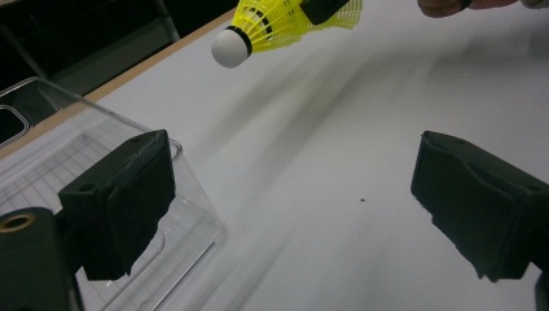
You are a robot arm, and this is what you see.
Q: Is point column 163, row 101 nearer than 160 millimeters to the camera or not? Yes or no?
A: no
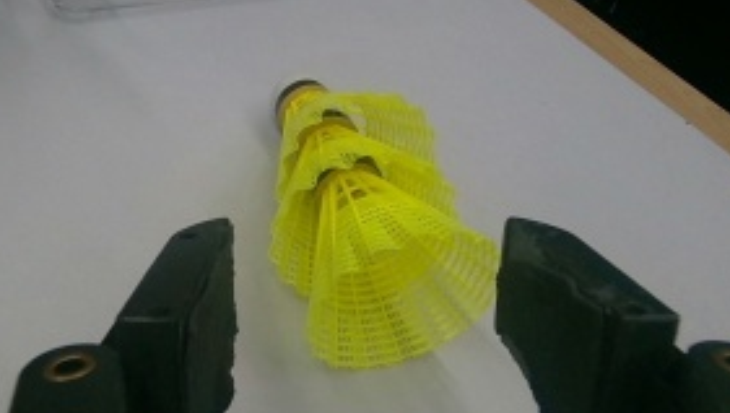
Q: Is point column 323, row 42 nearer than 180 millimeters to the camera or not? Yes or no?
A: no
